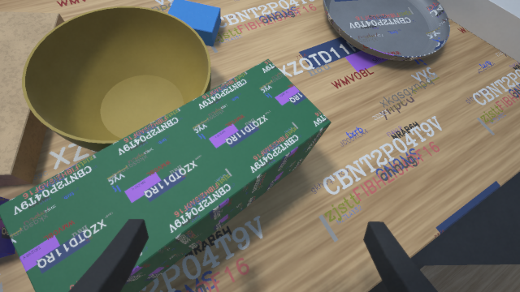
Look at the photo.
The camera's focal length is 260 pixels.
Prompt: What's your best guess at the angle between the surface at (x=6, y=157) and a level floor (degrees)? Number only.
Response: 0

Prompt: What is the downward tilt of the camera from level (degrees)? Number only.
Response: 64

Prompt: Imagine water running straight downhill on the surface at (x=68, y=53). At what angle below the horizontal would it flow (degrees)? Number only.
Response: 78

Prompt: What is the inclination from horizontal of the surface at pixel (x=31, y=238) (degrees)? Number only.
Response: 0

